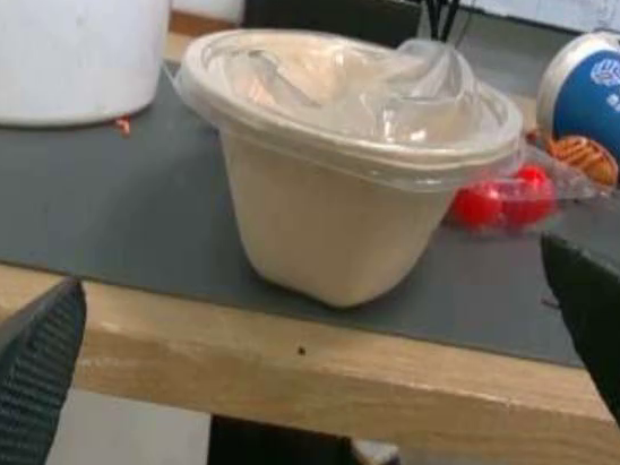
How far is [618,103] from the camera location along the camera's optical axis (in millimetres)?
474

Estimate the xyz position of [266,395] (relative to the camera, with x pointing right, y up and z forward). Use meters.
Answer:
(-0.016, -0.043, 0.195)

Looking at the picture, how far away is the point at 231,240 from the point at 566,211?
0.805ft

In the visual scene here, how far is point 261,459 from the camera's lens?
118.8 centimetres

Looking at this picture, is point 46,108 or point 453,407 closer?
point 453,407

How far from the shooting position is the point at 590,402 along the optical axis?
0.688ft

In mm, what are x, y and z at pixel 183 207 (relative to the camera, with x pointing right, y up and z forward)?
(-64, 9, 275)

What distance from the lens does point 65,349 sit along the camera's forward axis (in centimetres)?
10.3

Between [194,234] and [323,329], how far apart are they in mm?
76

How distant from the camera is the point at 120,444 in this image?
1.017 metres

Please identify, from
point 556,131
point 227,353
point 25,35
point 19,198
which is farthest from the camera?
point 556,131

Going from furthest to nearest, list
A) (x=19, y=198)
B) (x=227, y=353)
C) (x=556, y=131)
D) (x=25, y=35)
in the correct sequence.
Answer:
(x=556, y=131) > (x=25, y=35) > (x=19, y=198) > (x=227, y=353)

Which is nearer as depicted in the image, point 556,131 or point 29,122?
point 29,122

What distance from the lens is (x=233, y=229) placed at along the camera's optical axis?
0.867ft

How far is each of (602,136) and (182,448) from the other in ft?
2.694

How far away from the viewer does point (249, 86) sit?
0.190 m

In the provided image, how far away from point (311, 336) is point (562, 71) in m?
0.409

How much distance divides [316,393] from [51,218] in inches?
5.20

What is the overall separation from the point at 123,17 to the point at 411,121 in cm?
21.9

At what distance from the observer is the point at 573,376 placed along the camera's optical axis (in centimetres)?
22.2

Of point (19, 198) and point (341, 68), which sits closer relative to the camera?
point (19, 198)

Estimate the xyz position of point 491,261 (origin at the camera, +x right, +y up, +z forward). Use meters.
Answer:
(0.093, -0.011, 0.295)

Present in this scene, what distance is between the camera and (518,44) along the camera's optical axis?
2809mm
